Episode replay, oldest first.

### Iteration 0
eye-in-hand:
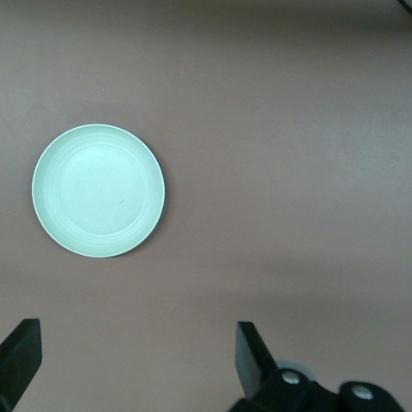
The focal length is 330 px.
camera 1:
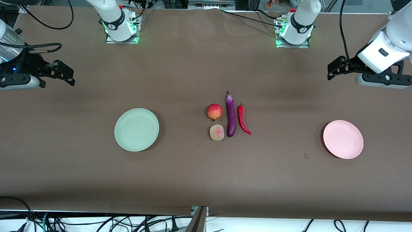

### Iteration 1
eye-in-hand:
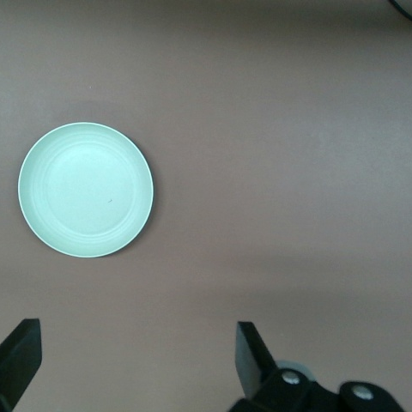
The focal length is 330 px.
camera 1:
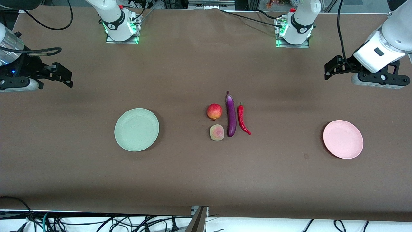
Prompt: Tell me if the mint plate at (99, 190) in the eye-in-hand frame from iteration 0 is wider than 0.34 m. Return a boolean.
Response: false

